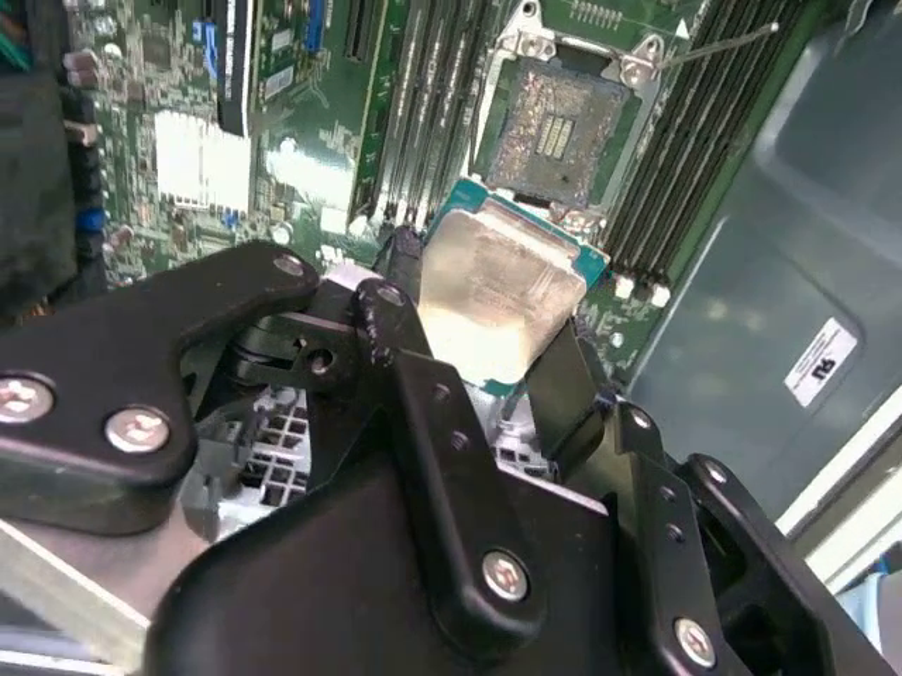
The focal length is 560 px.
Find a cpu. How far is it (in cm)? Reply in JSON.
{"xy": [496, 282], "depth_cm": 14.1}
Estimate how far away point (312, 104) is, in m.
0.26
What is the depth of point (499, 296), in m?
0.14
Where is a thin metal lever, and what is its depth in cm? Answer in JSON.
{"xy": [719, 47], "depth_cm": 19.6}
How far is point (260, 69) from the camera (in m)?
0.18
